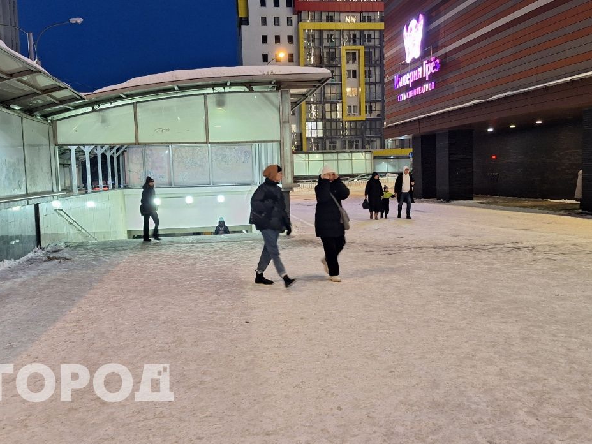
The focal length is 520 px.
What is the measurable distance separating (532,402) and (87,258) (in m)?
9.33

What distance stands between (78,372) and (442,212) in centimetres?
1774

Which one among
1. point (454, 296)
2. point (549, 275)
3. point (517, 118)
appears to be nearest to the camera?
point (454, 296)

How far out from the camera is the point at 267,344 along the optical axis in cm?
492

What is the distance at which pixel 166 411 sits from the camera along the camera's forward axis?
3.58 metres

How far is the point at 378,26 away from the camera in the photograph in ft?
260

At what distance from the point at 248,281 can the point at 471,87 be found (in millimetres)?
18018

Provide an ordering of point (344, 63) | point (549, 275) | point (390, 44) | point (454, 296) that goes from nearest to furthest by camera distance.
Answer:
point (454, 296) → point (549, 275) → point (390, 44) → point (344, 63)

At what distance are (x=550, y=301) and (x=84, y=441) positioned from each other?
534cm

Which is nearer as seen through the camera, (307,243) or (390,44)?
(307,243)

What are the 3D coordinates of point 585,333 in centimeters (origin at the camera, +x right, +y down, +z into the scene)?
(278, 108, 499)

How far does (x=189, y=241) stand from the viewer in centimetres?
1320

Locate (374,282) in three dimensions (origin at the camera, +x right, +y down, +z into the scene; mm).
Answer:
(1150, 887, 7643)

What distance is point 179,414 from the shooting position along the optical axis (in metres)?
3.51

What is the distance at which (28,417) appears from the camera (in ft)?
11.6

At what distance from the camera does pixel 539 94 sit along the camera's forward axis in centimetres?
1810

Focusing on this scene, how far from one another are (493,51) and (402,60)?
28.7ft

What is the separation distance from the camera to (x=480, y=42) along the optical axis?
21853mm

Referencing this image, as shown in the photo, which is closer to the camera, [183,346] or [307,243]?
[183,346]

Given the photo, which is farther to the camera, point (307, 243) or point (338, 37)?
point (338, 37)

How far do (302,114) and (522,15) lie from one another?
2292 inches

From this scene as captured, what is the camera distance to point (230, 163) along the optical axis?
68.0ft

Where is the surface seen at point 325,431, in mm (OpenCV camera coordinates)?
(185, 1304, 3234)
